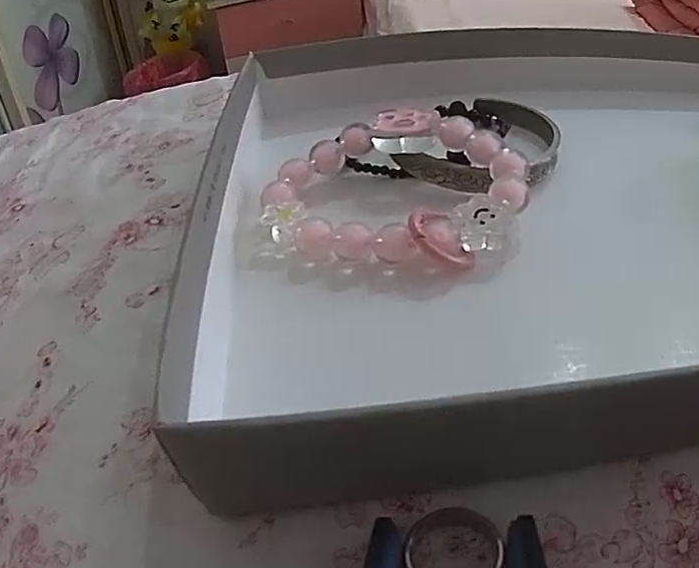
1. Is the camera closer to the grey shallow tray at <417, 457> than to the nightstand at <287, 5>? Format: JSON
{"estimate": true}
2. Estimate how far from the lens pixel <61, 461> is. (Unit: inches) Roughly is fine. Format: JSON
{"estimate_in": 6}
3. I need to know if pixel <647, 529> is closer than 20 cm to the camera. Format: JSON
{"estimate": true}
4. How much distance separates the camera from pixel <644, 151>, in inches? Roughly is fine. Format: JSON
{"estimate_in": 9}
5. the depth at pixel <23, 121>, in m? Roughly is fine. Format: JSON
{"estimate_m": 1.34}
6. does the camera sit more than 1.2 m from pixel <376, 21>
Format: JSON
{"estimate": true}
